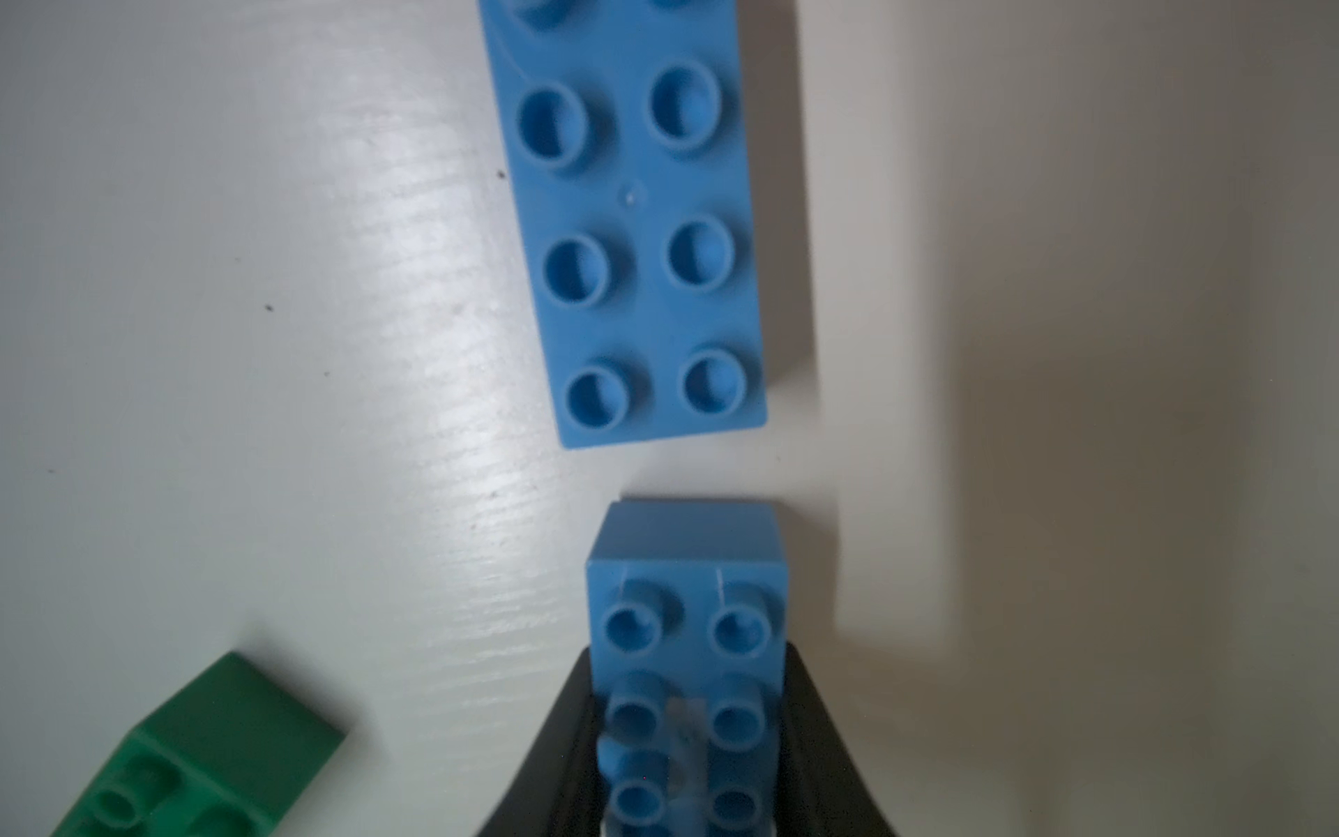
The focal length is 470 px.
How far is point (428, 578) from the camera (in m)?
0.099
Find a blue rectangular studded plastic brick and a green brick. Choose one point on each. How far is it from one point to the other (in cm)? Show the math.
Blue rectangular studded plastic brick: at (685, 568), depth ~ 7.3 cm
Green brick: at (211, 768), depth ~ 9.0 cm
Offset across the image ~ 10.0 cm
Depth offset = 9.0 - 7.3 = 1.7 cm
Distance = sqrt(offset across the image**2 + depth offset**2) = sqrt(10.0**2 + 1.7**2) = 10.1 cm
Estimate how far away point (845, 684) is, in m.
0.106
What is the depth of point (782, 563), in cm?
7.3
